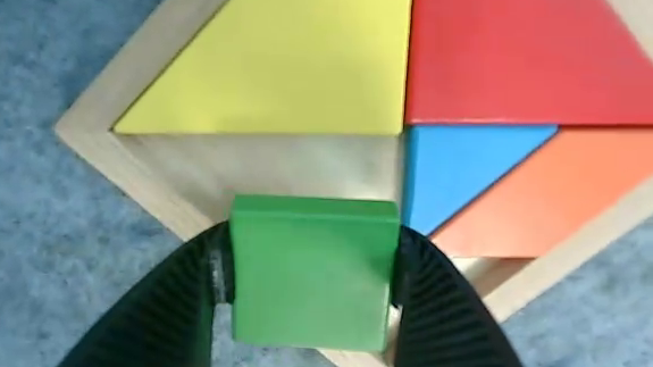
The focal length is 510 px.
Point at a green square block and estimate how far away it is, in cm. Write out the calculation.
Pixel: (314, 258)
Edges: (235, 269), (391, 277)
Size in the image = sqrt((391 - 235)^2 + (277 - 269)^2) = 156 px
Actual size: about 3.5 cm
Depth = focal length * actual size / size in the image = 510 * 3.5 / 156 = 11.4 cm
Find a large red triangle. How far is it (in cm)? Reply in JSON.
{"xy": [520, 42], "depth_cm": 11.5}
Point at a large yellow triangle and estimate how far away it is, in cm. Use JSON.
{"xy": [303, 53], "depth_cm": 11.7}
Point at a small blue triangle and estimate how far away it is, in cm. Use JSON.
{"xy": [454, 161], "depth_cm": 12.5}
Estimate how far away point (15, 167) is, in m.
0.138
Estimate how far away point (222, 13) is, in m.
0.114
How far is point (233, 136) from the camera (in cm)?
13.2
